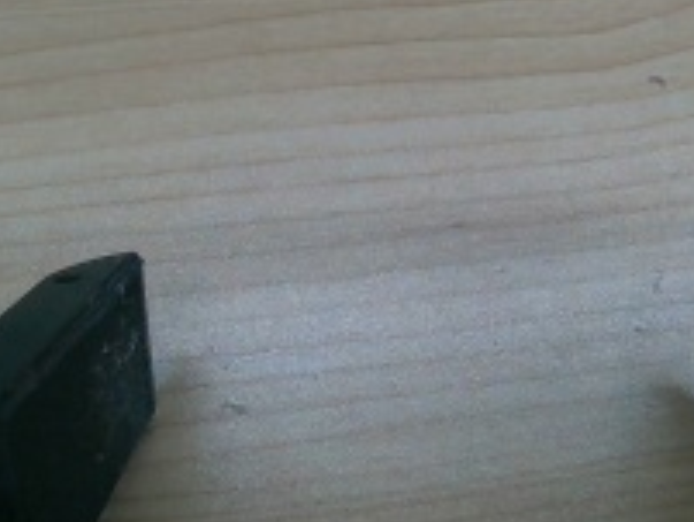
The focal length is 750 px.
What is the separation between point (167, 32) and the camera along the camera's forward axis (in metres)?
0.136

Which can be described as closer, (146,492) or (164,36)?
(146,492)

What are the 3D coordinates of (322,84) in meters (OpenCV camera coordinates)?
(-0.004, -0.030, 0.130)

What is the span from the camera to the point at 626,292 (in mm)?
110

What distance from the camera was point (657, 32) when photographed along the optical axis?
135mm

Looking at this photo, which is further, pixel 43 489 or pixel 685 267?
pixel 685 267

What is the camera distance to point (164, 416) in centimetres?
10.3

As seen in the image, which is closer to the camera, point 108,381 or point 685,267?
point 108,381

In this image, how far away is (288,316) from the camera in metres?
0.109

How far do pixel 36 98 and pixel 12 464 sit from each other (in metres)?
0.085

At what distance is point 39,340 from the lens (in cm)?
6.9

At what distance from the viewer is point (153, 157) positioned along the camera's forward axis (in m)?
0.123

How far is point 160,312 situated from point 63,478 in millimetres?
43

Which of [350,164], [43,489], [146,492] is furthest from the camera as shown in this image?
[350,164]

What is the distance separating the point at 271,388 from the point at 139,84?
60 millimetres

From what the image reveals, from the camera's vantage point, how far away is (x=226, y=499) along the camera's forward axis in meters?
0.097

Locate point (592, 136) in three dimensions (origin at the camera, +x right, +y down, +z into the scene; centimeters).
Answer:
(4.1, -2.1, 12.4)

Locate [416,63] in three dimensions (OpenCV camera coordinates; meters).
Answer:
(0.012, -0.035, 0.132)

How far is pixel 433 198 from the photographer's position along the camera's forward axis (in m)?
0.119

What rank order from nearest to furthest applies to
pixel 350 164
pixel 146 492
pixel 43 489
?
pixel 43 489, pixel 146 492, pixel 350 164

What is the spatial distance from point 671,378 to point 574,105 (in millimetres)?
49

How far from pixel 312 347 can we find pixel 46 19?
8.2 centimetres

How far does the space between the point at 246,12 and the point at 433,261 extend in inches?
2.40
